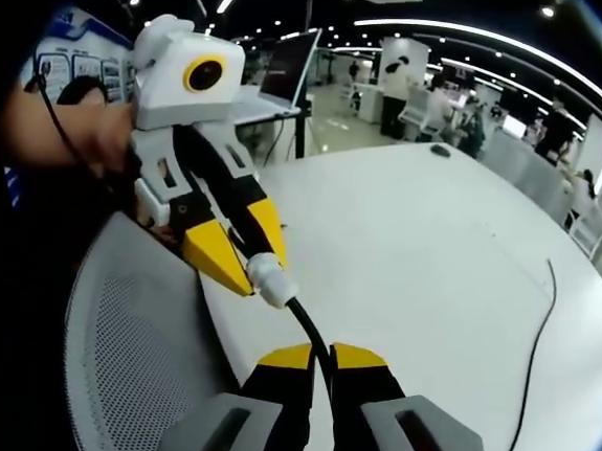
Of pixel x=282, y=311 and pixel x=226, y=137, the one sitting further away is pixel x=282, y=311.
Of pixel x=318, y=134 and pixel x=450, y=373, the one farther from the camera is pixel x=318, y=134.
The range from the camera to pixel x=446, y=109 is 2215 millimeters.
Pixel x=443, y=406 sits 157 millimeters from the camera.
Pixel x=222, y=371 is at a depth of 221 millimeters.
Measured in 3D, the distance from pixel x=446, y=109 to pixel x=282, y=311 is 3244 millimeters.
